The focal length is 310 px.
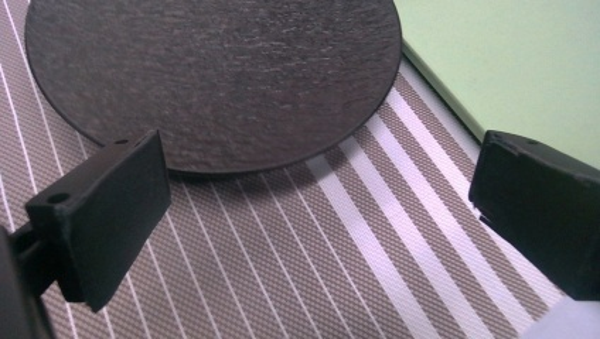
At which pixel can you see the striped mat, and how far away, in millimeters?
(297,269), 144 millimeters

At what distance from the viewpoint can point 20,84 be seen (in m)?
0.165

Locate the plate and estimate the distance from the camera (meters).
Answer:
[212, 78], 0.174 meters

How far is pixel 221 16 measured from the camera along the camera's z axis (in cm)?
19.4

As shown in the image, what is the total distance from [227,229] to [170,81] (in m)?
0.088

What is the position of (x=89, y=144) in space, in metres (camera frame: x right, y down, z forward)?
(-0.108, -0.013, 0.157)

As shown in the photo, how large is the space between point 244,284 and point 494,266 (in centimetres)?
12.7

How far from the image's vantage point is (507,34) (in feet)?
0.754

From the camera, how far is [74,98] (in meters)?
0.144

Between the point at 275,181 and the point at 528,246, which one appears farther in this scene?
the point at 275,181

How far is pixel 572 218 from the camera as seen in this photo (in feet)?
0.209

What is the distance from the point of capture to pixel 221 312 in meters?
0.133

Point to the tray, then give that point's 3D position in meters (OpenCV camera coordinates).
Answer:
[517,64], at (0.155, -0.076, 0.218)

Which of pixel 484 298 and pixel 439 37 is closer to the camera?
pixel 484 298

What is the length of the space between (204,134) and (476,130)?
0.157 meters

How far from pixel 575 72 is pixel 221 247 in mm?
271

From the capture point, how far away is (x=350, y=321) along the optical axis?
138mm

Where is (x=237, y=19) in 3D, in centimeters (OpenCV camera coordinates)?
(-4.0, -9.6, 19.4)

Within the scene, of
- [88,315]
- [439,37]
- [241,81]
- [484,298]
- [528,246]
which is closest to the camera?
[528,246]

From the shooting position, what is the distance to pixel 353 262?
0.489ft
